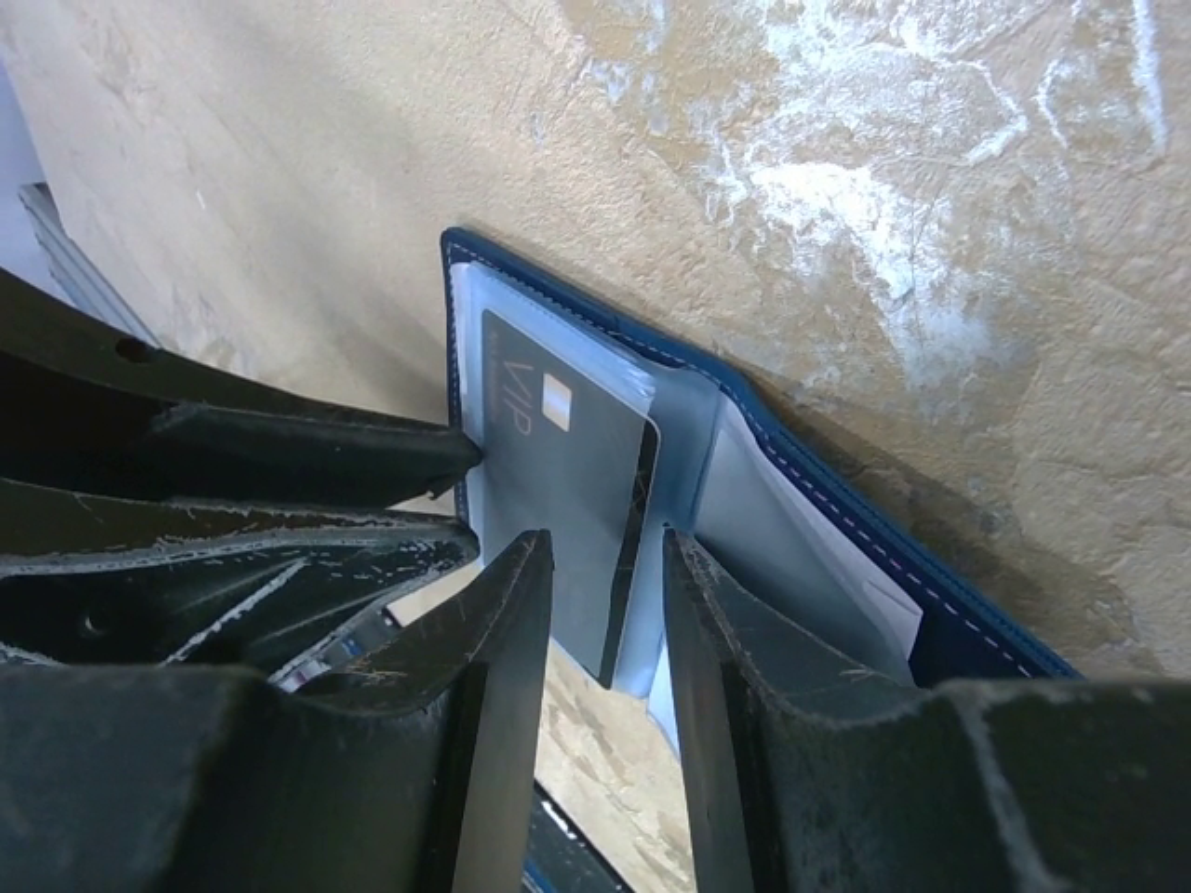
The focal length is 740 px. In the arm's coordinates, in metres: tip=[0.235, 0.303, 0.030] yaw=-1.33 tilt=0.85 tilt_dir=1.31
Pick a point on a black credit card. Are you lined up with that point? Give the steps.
Black credit card: pixel (568, 447)
Going straight down, the gripper lands at: (627, 532)
Gap right in the picture ≈ -0.017 m
Gap up in the picture ≈ 0.014 m
Picture right, in the arm's axes = (cos(yaw), sin(yaw)) = (cos(-1.33), sin(-1.33)) = (0.238, -0.971)
Picture up, in the arm's axes = (-sin(yaw), cos(yaw)) = (0.971, 0.238)
Move = gap right × picture right + gap up × picture up = -0.017 × (0.238, -0.971) + 0.014 × (0.971, 0.238) = (0.010, 0.020) m
Goal = tip + move = (0.235, 0.303) + (0.010, 0.020) = (0.245, 0.323) m
Length of the move = √(0.010² + 0.020²) = 0.022 m
Lined up (within 0.02 m)? 0.022 ≥ 0.02, so no
